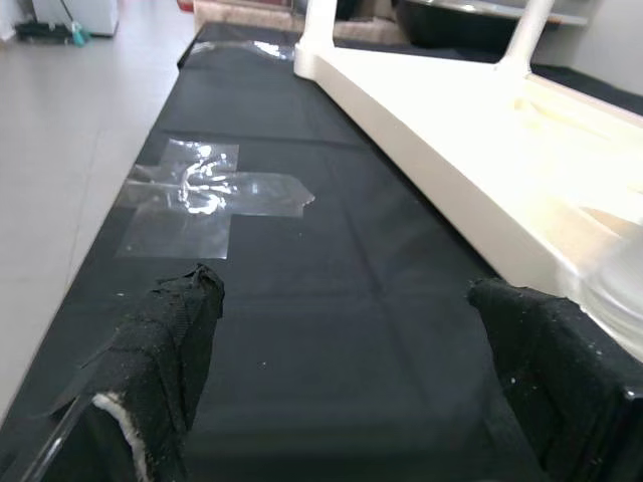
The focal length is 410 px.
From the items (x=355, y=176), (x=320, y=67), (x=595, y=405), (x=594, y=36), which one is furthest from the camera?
(x=594, y=36)

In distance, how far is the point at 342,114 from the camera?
0.416 metres

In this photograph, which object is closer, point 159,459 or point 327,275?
point 159,459

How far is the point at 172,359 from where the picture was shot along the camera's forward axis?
0.071 m

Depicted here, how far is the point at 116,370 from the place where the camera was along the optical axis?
6.1 cm

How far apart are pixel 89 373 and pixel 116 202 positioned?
21.0 cm

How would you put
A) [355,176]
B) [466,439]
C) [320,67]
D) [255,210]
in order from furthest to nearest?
1. [320,67]
2. [355,176]
3. [255,210]
4. [466,439]

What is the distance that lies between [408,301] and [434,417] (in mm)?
61

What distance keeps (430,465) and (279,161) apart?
23.1cm

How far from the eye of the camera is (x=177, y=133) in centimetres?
32.5

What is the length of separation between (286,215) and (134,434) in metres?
0.199

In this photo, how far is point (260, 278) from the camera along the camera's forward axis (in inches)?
8.08

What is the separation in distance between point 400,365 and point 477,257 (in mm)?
102

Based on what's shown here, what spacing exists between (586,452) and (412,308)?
13.7 cm

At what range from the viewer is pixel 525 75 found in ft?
1.921

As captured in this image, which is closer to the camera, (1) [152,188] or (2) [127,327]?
(2) [127,327]

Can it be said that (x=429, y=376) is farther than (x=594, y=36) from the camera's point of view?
No

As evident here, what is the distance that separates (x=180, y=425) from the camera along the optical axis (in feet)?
0.246

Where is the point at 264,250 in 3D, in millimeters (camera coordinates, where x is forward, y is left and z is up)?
(224, 35, -4)

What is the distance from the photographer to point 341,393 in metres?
0.161

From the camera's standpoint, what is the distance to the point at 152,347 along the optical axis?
66 mm

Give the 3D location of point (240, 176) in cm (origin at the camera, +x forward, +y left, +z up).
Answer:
(28.5, 6.1, 4.6)

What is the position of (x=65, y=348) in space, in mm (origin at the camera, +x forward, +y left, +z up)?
(162, 105, -42)
